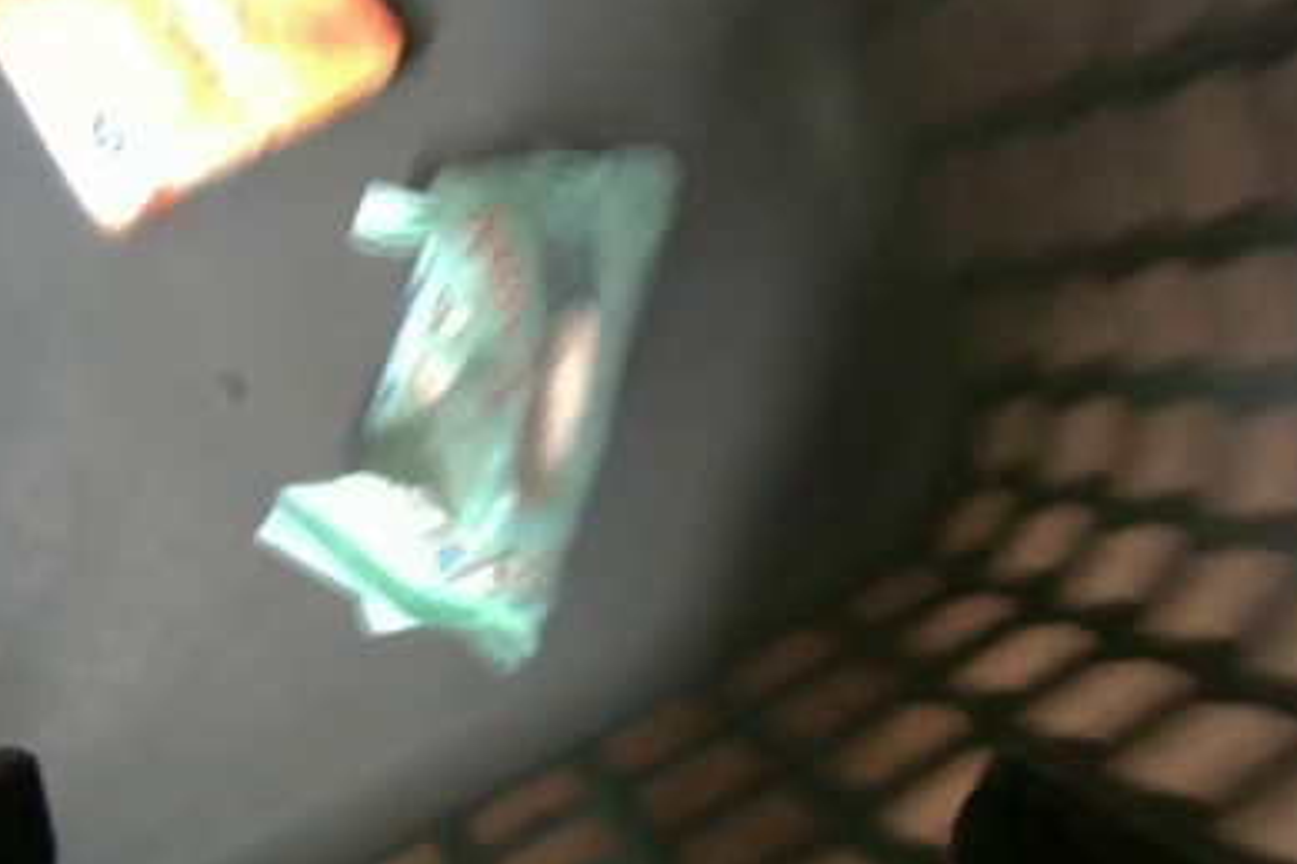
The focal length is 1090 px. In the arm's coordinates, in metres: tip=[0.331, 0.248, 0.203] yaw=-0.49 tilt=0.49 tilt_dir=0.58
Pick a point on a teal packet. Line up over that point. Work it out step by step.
Teal packet: pixel (431, 532)
Going straight down, the gripper lands at: (317, 545)
Offset right in the image ~ 0.028 m
Offset up in the image ~ 0.003 m
Image right, in the arm's axes = (cos(yaw), sin(yaw)) = (cos(-0.49), sin(-0.49)) = (0.882, -0.471)
Image up, in the arm's axes = (-sin(yaw), cos(yaw)) = (0.471, 0.882)
Move = offset right * image right + offset up * image up = 0.028 * (0.882, -0.471) + 0.003 * (0.471, 0.882) = (0.026, -0.011) m
Goal = tip + move = (0.331, 0.248) + (0.026, -0.011) = (0.357, 0.237) m
Distance to move = sqrt(0.026**2 + (-0.011)**2) = 0.028 m
Lined up already (within 0.02 m)? 0.028 >= 0.02, so no
